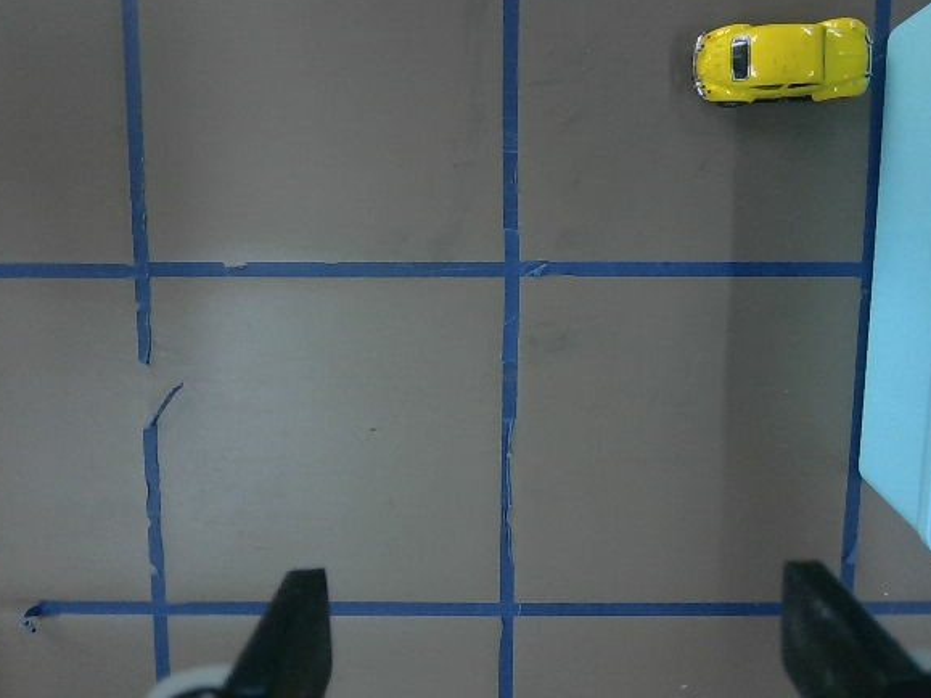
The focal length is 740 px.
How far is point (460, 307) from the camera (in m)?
0.50
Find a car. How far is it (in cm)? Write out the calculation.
Position in the image: (746, 63)
Endpoints: (693, 68), (871, 57)
Size in the image = sqrt((871 - 693)**2 + (68 - 57)**2) = 178 px
True size ~ 10.8 cm
Distance from the camera = focal length * true size / size in the image = 740 * 10.8 / 178 = 44.9 cm
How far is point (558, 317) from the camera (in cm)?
50.0
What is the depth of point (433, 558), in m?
0.52
